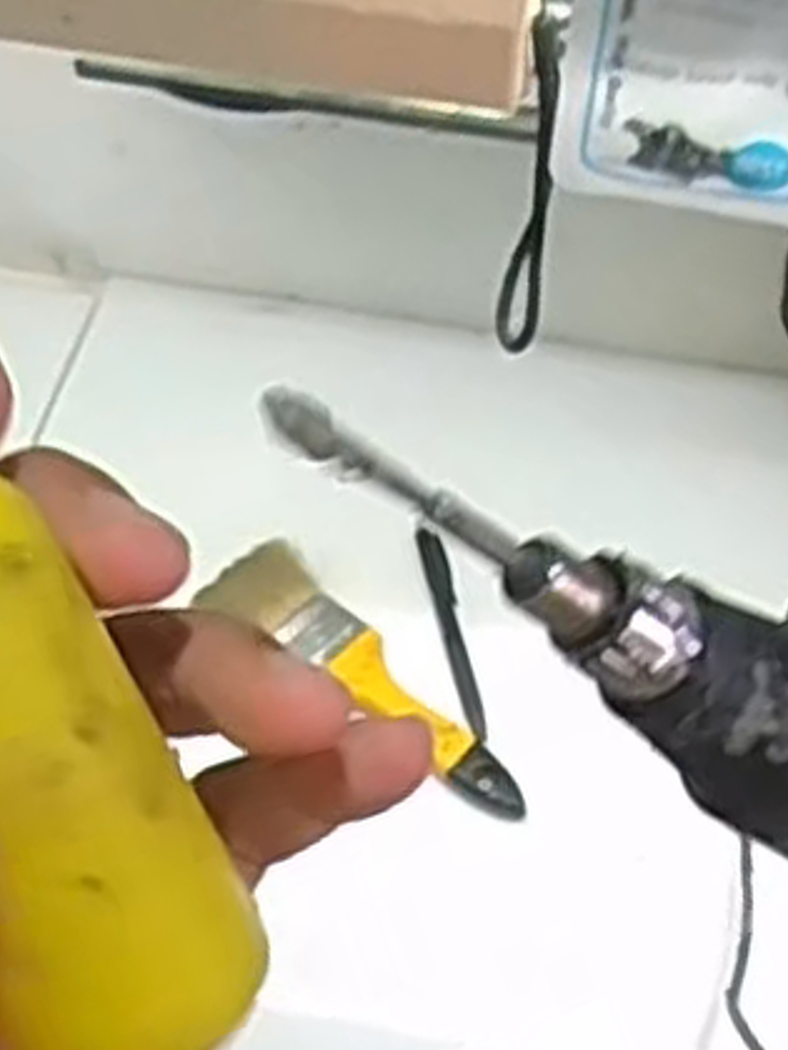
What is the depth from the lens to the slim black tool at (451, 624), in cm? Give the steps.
Opposite edges: (425, 526), (480, 744)
True span across the line of sight ≈ 11.3 cm
Apparent span = √((480 − 425)² + (744 − 526)²) = 225 px
Focal length ≈ 1590 px
Depth = focal length × true span ÷ apparent span = 1590 × 11.3 ÷ 225 = 79.9 cm
